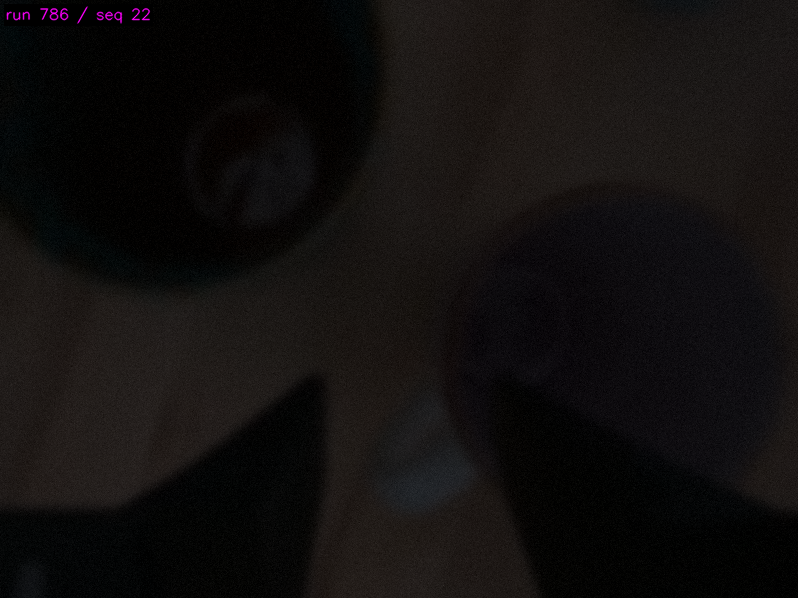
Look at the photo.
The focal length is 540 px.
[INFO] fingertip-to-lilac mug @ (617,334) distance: 11.0 cm.
